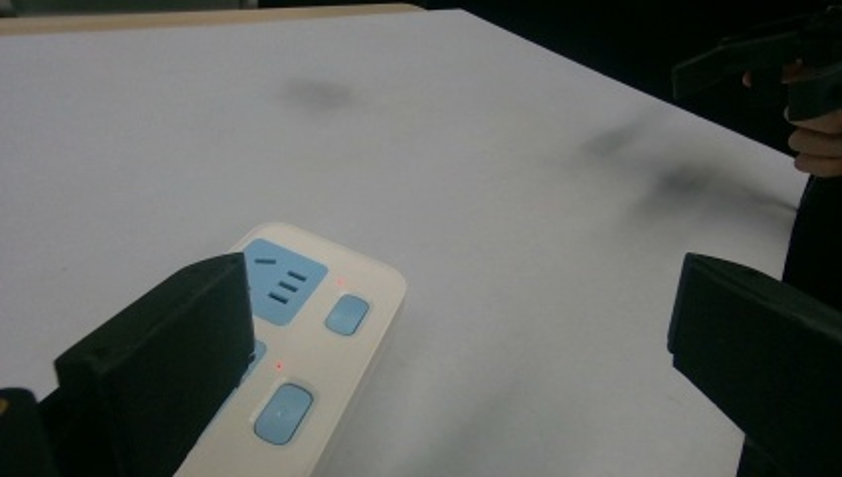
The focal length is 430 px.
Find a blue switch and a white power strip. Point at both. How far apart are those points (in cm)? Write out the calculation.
Blue switch: at (342, 320), depth ≈ 15.8 cm
White power strip: at (328, 293), depth ≈ 16.6 cm
Gap in the image plane ≈ 1.1 cm
Depth gap = 16.6 - 15.8 = 0.8 cm
Distance = sqrt(gap in the image plane^2 + depth gap^2) = sqrt(1.1^2 + 0.8^2) = 1.4 cm
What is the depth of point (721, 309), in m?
0.073
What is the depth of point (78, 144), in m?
0.240
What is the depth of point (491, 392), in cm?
18.2
